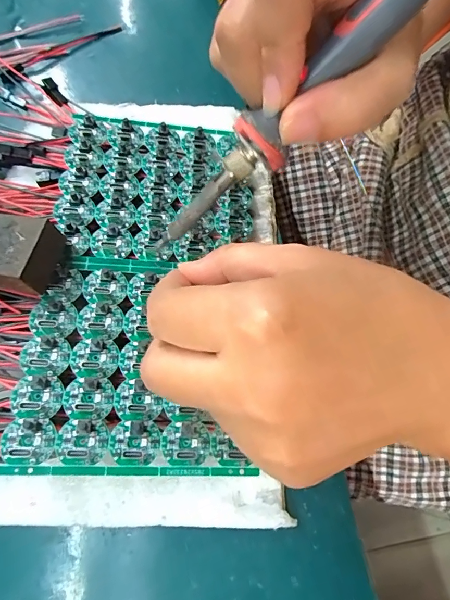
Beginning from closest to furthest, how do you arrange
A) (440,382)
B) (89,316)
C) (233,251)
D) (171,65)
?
(440,382)
(233,251)
(89,316)
(171,65)

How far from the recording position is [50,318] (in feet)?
0.615

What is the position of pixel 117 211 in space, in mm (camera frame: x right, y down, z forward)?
(-59, -49, 216)

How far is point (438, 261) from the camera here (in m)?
0.264

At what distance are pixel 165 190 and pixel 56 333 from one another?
9.9cm

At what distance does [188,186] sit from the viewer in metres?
0.230

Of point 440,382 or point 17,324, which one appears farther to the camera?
point 17,324

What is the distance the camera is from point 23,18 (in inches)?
12.26

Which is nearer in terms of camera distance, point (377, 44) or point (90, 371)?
point (377, 44)

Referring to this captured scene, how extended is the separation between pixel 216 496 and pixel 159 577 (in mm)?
44

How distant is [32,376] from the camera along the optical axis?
0.175 metres

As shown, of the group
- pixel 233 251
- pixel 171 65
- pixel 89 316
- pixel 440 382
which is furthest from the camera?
pixel 171 65

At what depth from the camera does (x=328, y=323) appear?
12.4 centimetres

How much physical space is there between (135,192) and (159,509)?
16.4 centimetres

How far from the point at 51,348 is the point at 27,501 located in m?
0.070

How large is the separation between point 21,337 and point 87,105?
0.169 metres

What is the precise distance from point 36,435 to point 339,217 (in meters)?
0.269

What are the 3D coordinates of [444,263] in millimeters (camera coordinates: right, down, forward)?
(146, -24, 261)

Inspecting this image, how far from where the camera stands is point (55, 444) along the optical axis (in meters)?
0.165

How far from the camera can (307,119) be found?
0.149 meters

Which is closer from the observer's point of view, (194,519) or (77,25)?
(194,519)

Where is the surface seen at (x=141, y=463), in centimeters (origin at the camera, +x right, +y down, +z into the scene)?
(-3.6, 7.0, 16.7)

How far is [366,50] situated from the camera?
14.8cm
